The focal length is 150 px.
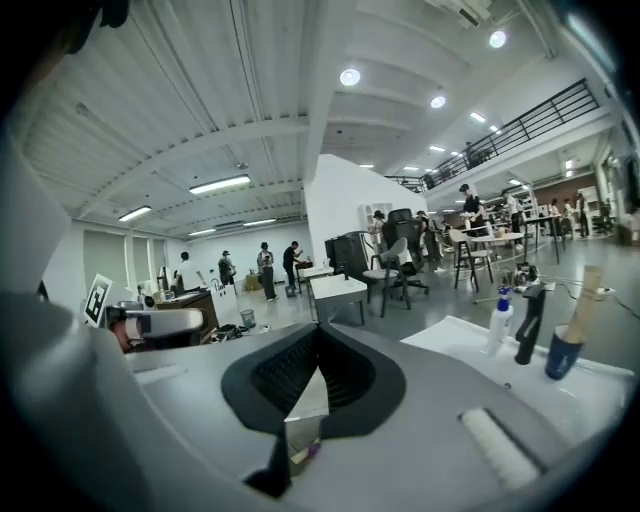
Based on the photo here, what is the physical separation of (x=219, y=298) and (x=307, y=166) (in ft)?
11.398

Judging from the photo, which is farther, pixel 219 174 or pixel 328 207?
pixel 328 207

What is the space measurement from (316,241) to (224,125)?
2527 millimetres

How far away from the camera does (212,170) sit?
7.568 feet

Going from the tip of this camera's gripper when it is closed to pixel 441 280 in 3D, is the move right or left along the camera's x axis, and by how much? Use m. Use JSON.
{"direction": "right", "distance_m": 1.959}

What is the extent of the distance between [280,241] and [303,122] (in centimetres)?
422.8

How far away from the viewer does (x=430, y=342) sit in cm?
34.8

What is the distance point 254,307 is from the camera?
3.418 m

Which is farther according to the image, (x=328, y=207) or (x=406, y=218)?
(x=328, y=207)

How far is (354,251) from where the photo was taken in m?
2.726

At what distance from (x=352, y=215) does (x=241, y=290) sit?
15.633ft

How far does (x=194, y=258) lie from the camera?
447.5cm

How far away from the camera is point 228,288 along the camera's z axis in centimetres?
365.6

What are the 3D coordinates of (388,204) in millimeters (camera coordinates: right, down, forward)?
(2008, -1294, 4126)

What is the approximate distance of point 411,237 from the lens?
1.697m

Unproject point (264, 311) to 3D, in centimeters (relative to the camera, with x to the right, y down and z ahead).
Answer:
(-122.2, 138.6, 306.5)

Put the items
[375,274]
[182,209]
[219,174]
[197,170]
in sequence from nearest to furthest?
[375,274] → [197,170] → [219,174] → [182,209]

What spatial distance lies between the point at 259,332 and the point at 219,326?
82.6cm

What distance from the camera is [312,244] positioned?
3.132m

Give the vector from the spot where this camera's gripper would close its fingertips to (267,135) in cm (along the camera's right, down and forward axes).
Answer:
(-68.3, -153.5, 154.3)

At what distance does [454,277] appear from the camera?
6.493 feet

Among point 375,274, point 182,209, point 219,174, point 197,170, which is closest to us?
point 375,274

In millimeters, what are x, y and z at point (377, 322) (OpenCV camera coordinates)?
(568, 734, 1356)

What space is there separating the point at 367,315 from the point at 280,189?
339.1cm

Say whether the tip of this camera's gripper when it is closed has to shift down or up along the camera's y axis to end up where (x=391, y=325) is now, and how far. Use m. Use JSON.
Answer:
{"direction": "down", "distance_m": 0.667}

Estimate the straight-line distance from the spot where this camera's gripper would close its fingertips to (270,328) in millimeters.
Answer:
2567

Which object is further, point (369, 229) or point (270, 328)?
point (369, 229)
